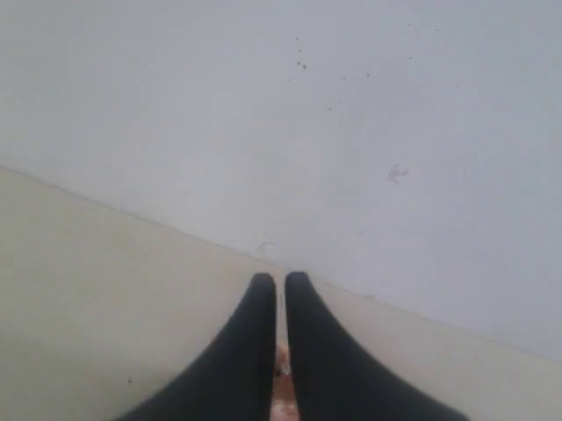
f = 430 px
**Question:** the depth at the spot at (407, 321)?
(A) 1.422 metres (B) 0.420 metres (C) 2.617 metres (D) 0.773 metres
**Answer:** D

**Question:** Compared with the spot at (249, 195), is the spot at (470, 331) closer to the camera?
(A) Yes (B) No
**Answer:** B

**Question:** Distance of the spot at (513, 280) from the lens?
(A) 0.756 metres (B) 0.371 metres
**Answer:** A

**Question:** How much is the distance from the spot at (407, 321) to the spot at (24, 114)?
(A) 1.278 metres (B) 0.697 metres (C) 0.380 metres (D) 2.345 metres
**Answer:** B

**Question:** distance from camera to the spot at (450, 146)?
(A) 0.654 metres (B) 0.456 metres
**Answer:** A

**Question:** What depth does the camera see the spot at (482, 288) at?
(A) 1.411 metres (B) 0.763 metres (C) 4.830 metres (D) 2.611 metres
**Answer:** B

**Question:** Give an estimate of the distance between the spot at (482, 288) and the spot at (513, 280).
(A) 0.024 metres (B) 0.052 metres
**Answer:** B

**Question:** Give me the range from the camera to the spot at (24, 114).
(A) 1.012 metres (B) 0.377 metres (C) 0.618 metres
**Answer:** C

